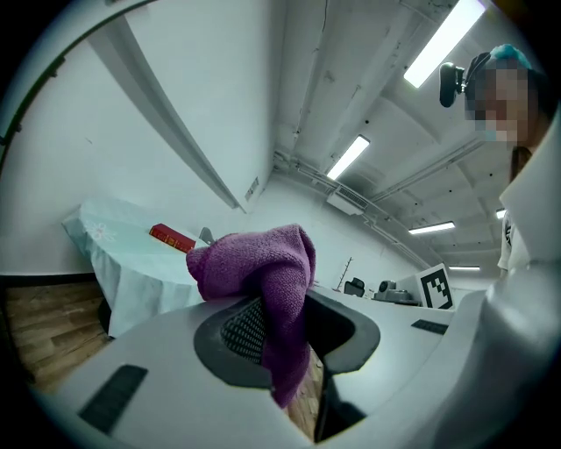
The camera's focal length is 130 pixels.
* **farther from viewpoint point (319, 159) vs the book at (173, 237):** Point (319, 159)
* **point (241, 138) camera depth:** 5 feet
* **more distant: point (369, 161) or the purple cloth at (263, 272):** Point (369, 161)
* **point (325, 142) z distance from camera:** 8 feet
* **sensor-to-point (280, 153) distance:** 10 feet
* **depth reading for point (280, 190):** 12 feet
